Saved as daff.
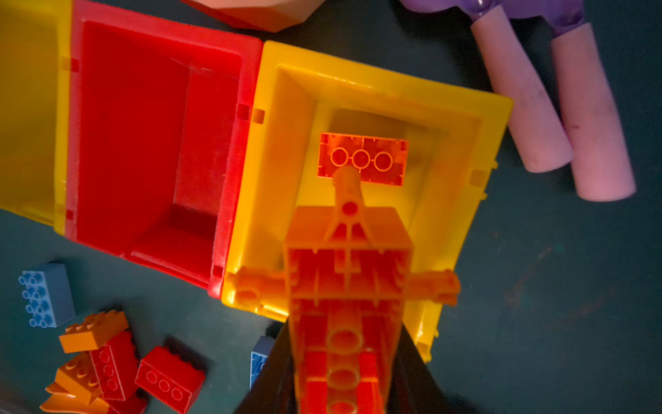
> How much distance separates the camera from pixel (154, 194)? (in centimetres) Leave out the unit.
20.3
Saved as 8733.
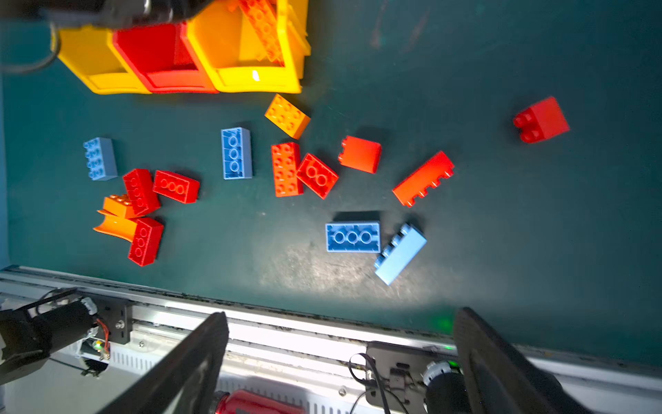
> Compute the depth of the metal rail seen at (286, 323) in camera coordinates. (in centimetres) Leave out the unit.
32.0
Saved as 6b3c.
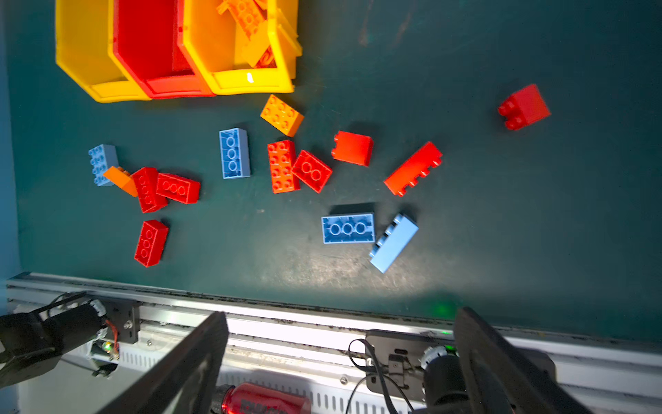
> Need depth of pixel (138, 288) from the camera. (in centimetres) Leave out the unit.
41.3
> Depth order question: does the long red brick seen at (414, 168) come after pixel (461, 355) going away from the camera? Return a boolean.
true
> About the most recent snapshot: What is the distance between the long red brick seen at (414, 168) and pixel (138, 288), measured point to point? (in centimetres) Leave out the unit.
49.8
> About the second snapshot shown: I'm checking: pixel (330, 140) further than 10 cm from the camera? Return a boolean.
true
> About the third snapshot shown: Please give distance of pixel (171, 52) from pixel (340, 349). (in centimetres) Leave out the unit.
49.2
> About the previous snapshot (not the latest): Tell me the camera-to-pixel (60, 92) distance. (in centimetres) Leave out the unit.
43.8
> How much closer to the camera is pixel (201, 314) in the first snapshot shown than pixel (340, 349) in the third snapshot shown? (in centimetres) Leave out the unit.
6.6
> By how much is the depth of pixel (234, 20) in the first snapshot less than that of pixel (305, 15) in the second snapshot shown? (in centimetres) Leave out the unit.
13.2
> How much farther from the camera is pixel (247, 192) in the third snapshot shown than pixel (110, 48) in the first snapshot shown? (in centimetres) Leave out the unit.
19.9
